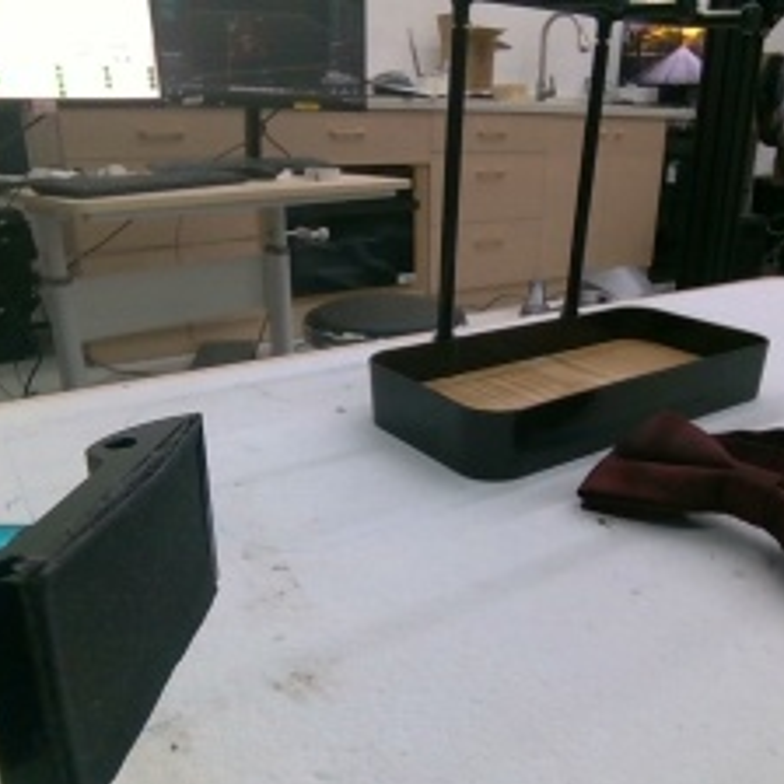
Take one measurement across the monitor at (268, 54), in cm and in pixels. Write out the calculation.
Real size ≈ 51.5 cm
Edge pixels: (159, 54), (365, 54)
Apparent size = 365 − 159 = 206 px
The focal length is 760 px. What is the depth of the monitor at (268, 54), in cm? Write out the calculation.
Distance = focal length × real size / apparent size = 760 × 51.5 / 206 = 190.0 cm
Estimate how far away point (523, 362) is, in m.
0.417
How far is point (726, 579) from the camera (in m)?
0.242
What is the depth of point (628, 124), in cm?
337.6
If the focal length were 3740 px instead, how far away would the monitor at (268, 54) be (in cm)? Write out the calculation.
Distance = focal length × real size / apparent size = 3740 × 51.5 / 206 = 935.0 cm
